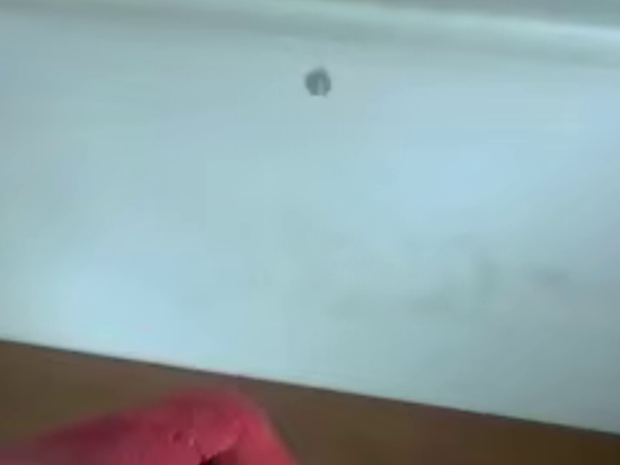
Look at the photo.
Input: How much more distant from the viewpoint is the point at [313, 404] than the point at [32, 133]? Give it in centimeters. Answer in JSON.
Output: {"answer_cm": 18.5}
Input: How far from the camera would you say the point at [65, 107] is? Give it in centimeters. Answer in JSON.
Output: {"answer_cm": 58.5}
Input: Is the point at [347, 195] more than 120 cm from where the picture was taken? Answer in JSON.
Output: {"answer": false}
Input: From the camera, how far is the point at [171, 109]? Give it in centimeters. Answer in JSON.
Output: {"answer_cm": 58.3}
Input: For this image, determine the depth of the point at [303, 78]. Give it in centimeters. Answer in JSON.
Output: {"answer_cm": 56.4}
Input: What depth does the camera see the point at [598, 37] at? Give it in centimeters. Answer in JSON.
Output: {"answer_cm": 54.5}
